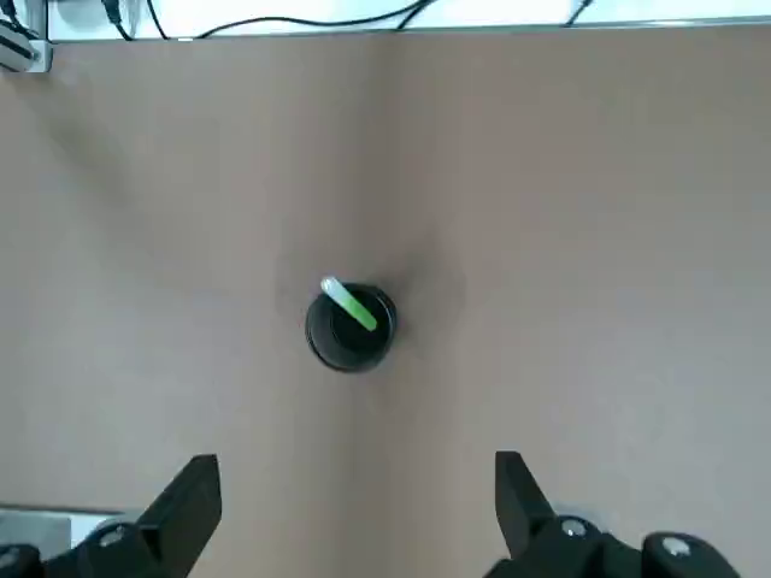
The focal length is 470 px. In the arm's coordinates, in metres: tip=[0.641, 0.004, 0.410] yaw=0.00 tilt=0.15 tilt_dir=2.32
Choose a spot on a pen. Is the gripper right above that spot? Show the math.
Pen: at (347, 305)
Going straight down, the gripper lands at: (416, 335)
Gap right in the image ≈ -0.063 m
Gap up in the image ≈ 0.040 m
Image right, in the arm's axes = (cos(yaw), sin(yaw)) = (cos(0.00), sin(0.00)) = (1.000, 0.000)
Image up, in the arm's axes = (-sin(yaw), cos(yaw)) = (0.000, 1.000)
Move = gap right × image right + gap up × image up = -0.063 × (1.000, 0.000) + 0.040 × (0.000, 1.000) = (-0.063, 0.040) m
Goal = tip + move = (0.641, 0.004) + (-0.063, 0.040) = (0.578, 0.044) m
Distance to move = √((-0.063)² + 0.040²) = 0.075 m
Lined up (within 0.02 m)? 0.075 ≥ 0.02, so no
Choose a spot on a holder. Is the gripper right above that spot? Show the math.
Holder: at (351, 329)
Going straight down, the gripper lands at: (416, 335)
Gap right in the image ≈ -0.074 m
Gap up in the image ≈ 0.009 m
Image right, in the arm's axes = (cos(yaw), sin(yaw)) = (cos(0.00), sin(0.00)) = (1.000, 0.000)
Image up, in the arm's axes = (-sin(yaw), cos(yaw)) = (0.000, 1.000)
Move = gap right × image right + gap up × image up = -0.074 × (1.000, 0.000) + 0.009 × (0.000, 1.000) = (-0.074, 0.009) m
Goal = tip + move = (0.641, 0.004) + (-0.074, 0.009) = (0.567, 0.013) m
Distance to move = √((-0.074)² + 0.009²) = 0.075 m
Lined up (within 0.02 m)? 0.075 ≥ 0.02, so no
